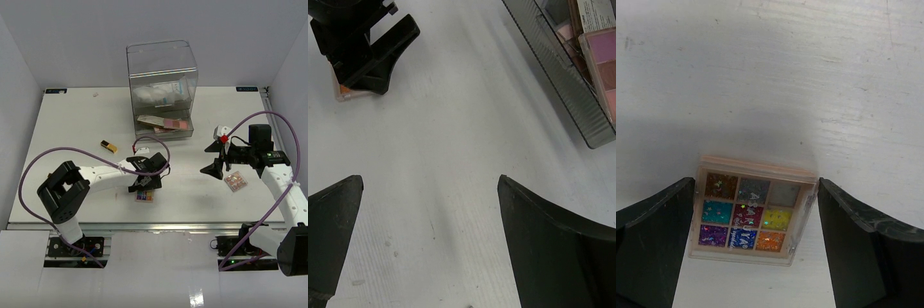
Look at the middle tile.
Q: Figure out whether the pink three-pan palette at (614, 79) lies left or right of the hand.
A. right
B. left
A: A
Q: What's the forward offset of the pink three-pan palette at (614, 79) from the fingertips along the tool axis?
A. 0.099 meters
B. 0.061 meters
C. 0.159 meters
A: C
